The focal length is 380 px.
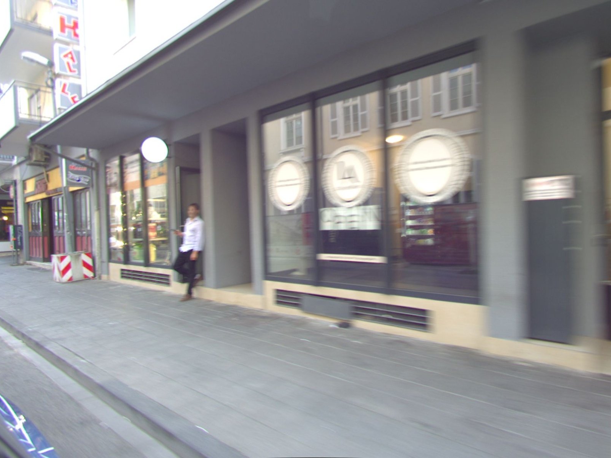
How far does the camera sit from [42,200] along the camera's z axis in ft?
50.9

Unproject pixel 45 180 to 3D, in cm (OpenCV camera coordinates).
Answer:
(-969, -176, 1451)

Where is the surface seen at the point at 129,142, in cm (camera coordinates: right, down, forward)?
(-429, -205, 943)

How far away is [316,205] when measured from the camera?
17.5 ft

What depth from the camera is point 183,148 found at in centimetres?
810

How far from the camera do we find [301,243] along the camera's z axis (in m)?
6.84

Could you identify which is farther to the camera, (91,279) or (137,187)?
(91,279)

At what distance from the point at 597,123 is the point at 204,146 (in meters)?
5.89

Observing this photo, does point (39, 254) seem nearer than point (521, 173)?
No

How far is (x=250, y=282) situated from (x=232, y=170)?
2157 millimetres

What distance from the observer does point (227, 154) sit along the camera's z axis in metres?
7.19

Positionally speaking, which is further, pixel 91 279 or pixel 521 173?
pixel 91 279

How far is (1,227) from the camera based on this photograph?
85.0ft

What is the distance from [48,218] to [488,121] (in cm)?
1703

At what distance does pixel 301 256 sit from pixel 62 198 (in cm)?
1098

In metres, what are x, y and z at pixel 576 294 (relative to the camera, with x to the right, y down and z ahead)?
(2.44, 0.57, 3.37)

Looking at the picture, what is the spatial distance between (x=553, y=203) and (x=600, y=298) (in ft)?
3.40

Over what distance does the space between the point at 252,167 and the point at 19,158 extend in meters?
14.9

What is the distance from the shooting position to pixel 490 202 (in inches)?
148

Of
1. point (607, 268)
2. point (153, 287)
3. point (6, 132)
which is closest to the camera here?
point (607, 268)

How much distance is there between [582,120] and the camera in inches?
143

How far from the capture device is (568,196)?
3400mm

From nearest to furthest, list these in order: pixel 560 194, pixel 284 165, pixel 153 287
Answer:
1. pixel 560 194
2. pixel 284 165
3. pixel 153 287
